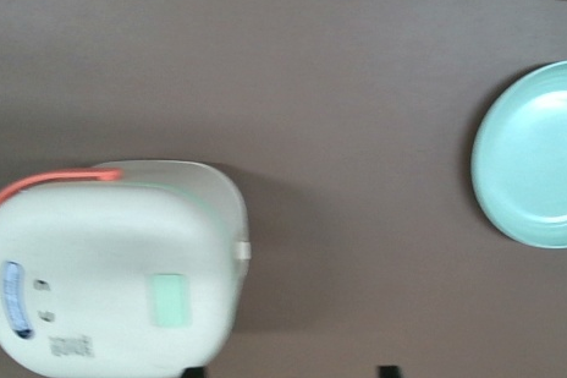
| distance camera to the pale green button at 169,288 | 34.9 cm |
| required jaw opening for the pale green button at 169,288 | 2.6 cm |
